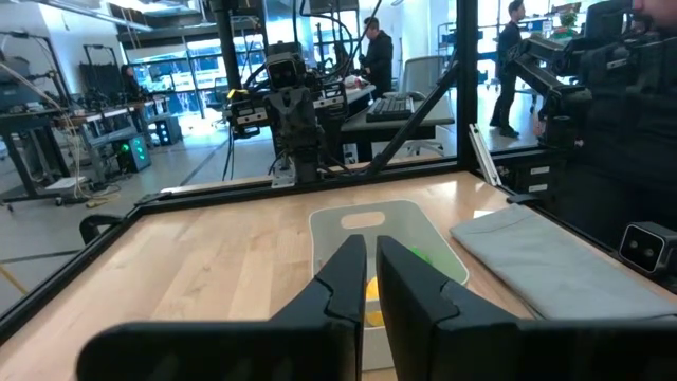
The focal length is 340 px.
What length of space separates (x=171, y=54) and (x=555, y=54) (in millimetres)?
5036

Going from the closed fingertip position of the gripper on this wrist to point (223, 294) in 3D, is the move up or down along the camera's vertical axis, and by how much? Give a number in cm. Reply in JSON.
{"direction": "down", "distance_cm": 10.8}

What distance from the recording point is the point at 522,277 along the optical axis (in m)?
0.382

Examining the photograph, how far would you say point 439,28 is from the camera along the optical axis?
437.3 cm

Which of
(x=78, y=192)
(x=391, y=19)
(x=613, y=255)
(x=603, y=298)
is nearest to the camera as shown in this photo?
(x=603, y=298)

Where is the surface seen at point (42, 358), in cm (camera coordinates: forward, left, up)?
(36.0, 31.6, -17.4)

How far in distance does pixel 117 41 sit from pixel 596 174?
552.9 cm

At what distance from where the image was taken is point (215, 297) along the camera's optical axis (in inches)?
16.88

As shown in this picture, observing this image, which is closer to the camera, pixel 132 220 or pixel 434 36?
pixel 132 220

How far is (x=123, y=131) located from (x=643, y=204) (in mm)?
4874

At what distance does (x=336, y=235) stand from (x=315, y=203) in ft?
0.803

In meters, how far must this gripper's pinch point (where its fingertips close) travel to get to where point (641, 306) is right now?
0.363

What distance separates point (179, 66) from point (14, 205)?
2487 millimetres

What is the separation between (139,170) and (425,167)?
440.6 centimetres

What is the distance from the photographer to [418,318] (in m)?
0.067

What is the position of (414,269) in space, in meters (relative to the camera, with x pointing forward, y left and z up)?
(0.080, -0.017, -0.018)

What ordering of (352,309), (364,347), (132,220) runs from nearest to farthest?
(352,309) < (364,347) < (132,220)

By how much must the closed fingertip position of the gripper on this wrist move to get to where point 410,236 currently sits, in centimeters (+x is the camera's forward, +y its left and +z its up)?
(33.9, -8.1, -3.7)

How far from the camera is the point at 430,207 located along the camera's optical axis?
0.615 m

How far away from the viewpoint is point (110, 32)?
4539 millimetres

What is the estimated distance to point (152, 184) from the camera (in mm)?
3561

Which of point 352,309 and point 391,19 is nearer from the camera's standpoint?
point 352,309

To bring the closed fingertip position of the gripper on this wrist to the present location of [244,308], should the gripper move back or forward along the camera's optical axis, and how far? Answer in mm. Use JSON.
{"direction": "forward", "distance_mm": 293}

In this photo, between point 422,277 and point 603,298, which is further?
point 603,298

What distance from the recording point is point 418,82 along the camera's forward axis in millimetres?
3276

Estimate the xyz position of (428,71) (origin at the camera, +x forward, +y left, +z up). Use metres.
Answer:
(3.231, -0.830, 1.158)

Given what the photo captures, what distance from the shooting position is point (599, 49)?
2.294 feet
